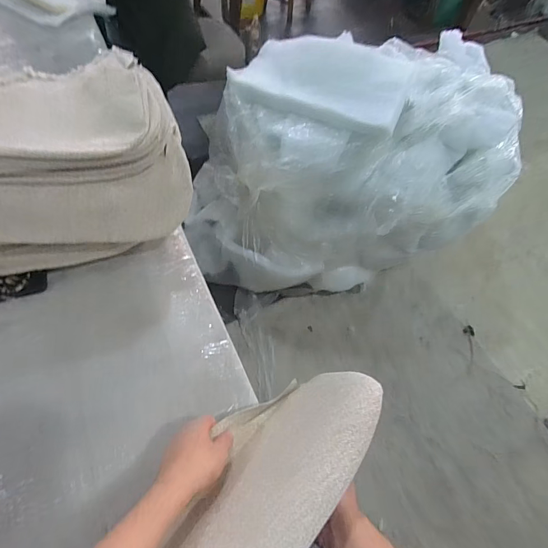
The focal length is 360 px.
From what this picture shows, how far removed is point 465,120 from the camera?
1129 mm

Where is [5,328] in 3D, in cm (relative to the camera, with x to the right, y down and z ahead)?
(-49.5, 10.0, 65.7)

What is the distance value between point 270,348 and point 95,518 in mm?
963

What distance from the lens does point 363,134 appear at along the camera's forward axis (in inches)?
46.64

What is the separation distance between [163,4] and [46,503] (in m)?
1.593

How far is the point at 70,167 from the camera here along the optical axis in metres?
0.566

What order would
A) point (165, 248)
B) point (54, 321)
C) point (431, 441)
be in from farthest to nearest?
point (431, 441)
point (165, 248)
point (54, 321)

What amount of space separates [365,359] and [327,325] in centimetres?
20.3

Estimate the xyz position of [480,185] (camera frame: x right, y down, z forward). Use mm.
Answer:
(704, -303, 1211)

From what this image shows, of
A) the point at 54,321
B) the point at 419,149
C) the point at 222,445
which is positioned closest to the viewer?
the point at 222,445

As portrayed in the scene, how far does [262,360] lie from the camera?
1.426 metres

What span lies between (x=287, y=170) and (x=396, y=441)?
1.047 m

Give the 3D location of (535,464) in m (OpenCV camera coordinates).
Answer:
(0.930, 0.677, 1.260)

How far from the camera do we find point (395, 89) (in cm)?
114.5

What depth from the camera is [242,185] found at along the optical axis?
132.0 cm

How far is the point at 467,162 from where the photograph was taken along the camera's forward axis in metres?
1.186

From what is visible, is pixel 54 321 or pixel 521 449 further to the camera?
pixel 521 449

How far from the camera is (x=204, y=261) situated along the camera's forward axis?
5.010ft

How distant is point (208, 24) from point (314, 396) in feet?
5.759

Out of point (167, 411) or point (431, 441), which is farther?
point (431, 441)

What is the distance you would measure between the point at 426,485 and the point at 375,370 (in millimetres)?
412

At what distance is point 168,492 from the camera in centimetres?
40.3

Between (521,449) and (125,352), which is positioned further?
(521,449)
